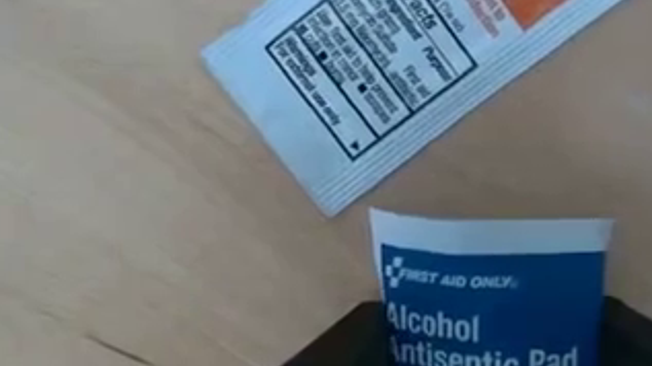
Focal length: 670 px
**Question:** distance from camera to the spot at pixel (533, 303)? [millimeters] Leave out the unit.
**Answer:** 88

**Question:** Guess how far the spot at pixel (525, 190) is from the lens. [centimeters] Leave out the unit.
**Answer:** 9.3

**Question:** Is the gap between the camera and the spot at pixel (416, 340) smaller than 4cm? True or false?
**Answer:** False.

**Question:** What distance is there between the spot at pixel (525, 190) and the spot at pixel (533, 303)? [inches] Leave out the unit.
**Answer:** 0.6

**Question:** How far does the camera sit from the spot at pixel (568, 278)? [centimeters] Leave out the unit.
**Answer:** 8.8

